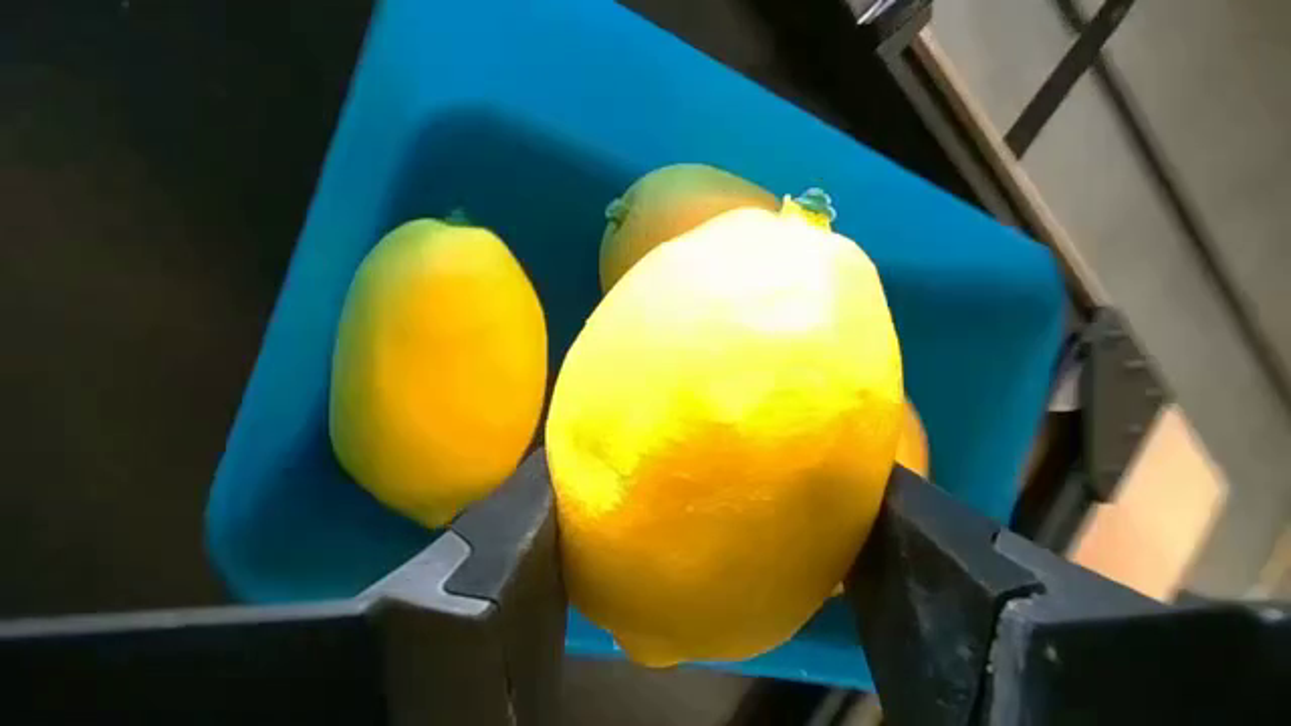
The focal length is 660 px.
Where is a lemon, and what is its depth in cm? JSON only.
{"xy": [727, 432], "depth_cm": 7.8}
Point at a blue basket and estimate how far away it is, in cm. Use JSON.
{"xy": [317, 384], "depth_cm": 13.1}
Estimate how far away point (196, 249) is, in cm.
15.9
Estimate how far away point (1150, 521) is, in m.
0.328
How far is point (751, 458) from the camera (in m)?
0.078
